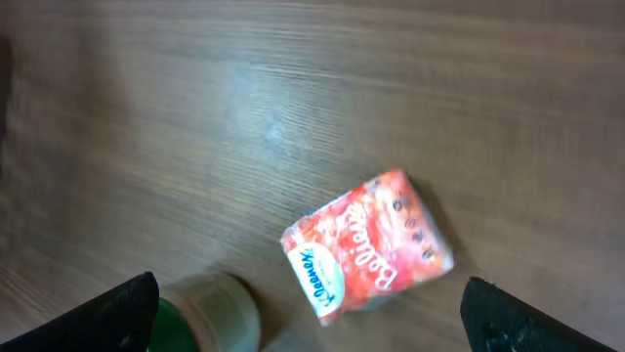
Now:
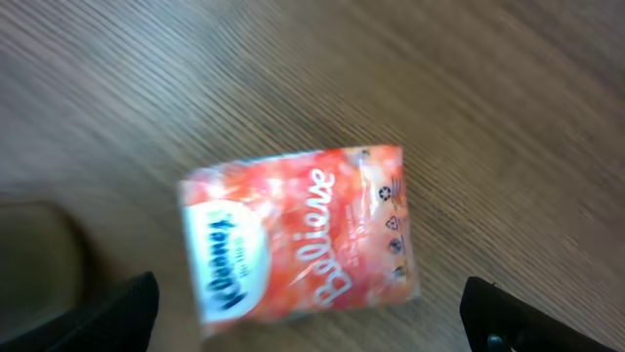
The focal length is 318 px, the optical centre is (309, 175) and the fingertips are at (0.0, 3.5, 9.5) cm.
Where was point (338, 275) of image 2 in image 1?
[386, 268]
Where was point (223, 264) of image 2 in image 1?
[317, 280]
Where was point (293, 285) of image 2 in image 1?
[360, 281]
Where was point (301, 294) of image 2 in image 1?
[367, 286]
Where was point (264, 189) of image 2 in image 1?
[323, 229]
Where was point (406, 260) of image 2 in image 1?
[430, 245]
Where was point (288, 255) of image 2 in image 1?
[350, 264]
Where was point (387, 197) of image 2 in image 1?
[400, 207]
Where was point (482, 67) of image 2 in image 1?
[460, 70]
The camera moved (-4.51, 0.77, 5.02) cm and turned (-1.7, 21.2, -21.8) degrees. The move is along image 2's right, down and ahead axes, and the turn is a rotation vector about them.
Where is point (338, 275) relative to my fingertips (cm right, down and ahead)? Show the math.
In image 1: (386, 268)
Lens distortion: small
With the camera's turn undone = (386, 268) rotated by (1.7, -21.2, 21.8) degrees = (231, 257)
Parallax in x = 231 - 338 = -107 px
Pixels from centre = 231 - 309 = -78 px
Depth = (focal length * move right - pixels from centre * move ahead) / parallax = (318 * (-4.51) - (-78) * 5.02) / (-107) = (-1434.18 - (-391.56)) / (-107) = -1042.62 / (-107) = 9.7 cm
Right of the camera = (x - centre x) * depth / focal length = (338 - 309) * 9.7 / 318 = 0.9 cm
Down from the camera = (y - centre y) * depth / focal length = (275 - 175) * 9.7 / 318 = 3.1 cm
From the fingertips = (right, down, depth) - fingertips = (0.9, 3.1, 9.7) - (0.0, 3.5, 9.5) = (0.9, -0.4, 0.2) cm
If I closed now, would that point be between the fingertips? yes
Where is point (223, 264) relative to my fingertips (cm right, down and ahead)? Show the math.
In image 1: (317, 280)
Lens distortion: small
With the camera's turn undone = (317, 280) rotated by (1.7, -21.2, 21.8) degrees = (156, 250)
Parallax in x = 156 - 223 = -67 px
Pixels from centre = 156 - 309 = -153 px
Depth = (focal length * move right - pixels from centre * move ahead) / parallax = (318 * (-4.51) - (-153) * 5.02) / (-67) = (-1434.18 - (-768.06)) / (-67) = -666.12 / (-67) = 9.9 cm
Right of the camera = (x - centre x) * depth / focal length = (223 - 309) * 9.9 / 318 = -2.7 cm
Down from the camera = (y - centre y) * depth / focal length = (264 - 175) * 9.9 / 318 = 2.8 cm
From the fingertips = (right, down, depth) - fingertips = (-2.7, 2.8, 9.9) - (0.0, 3.5, 9.5) = (-2.7, -0.7, 0.4) cm
If I closed now, would that point be between the fingertips? maybe
